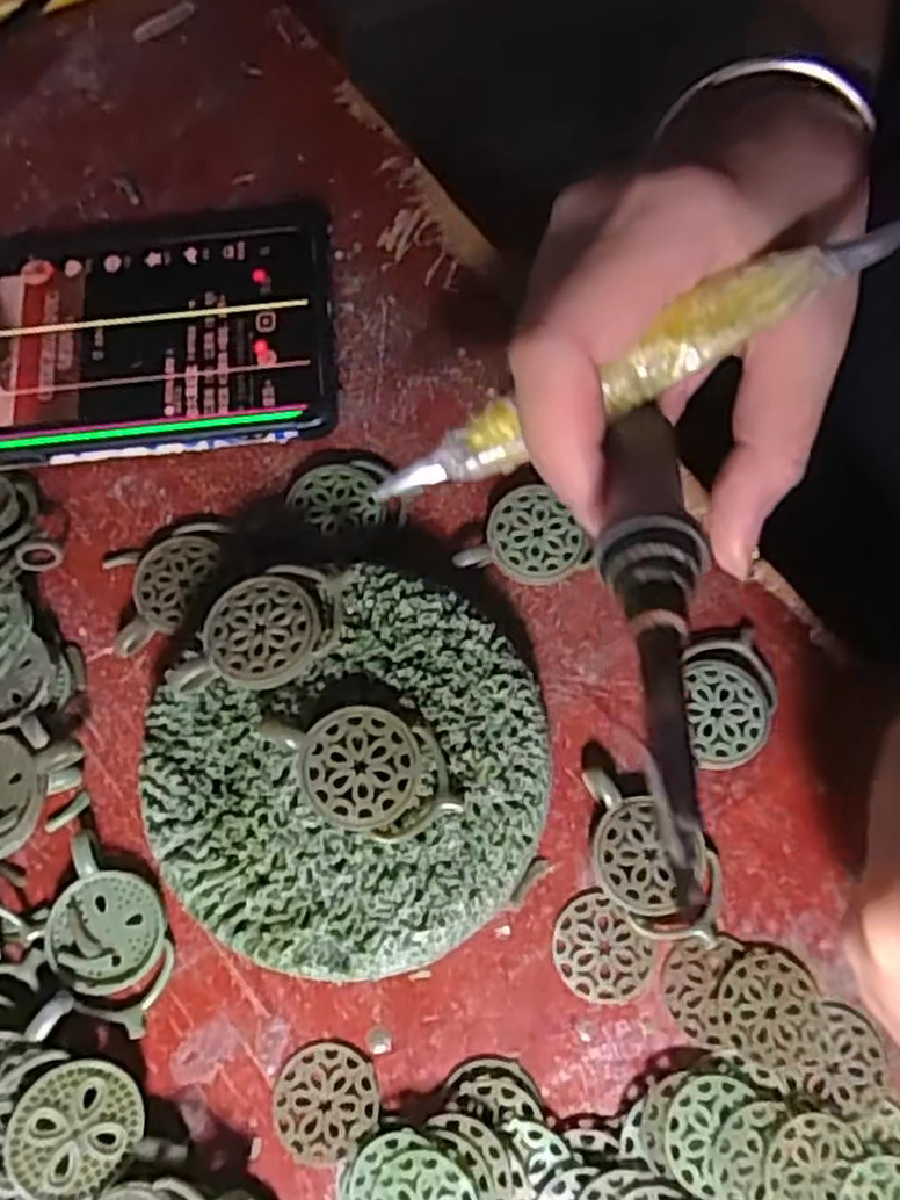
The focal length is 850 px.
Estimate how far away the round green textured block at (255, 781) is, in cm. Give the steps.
Endpoints: (357, 563), (354, 981)
Physical span: about 10.7 cm
Span in pixels = sqrt((357 - 354)^2 + (981 - 563)^2) = 418 px
Distance from the camera = focal length * physical span / span in pixels = 850 * 10.7 / 418 = 21.8 cm
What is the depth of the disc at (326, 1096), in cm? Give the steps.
Endpoints: (326, 1040), (326, 1166)
Physical span: about 3.1 cm
Span in pixels = 1166 - 1040 = 126 px
Distance from the camera = focal length * physical span / span in pixels = 850 * 3.1 / 126 = 20.9 cm
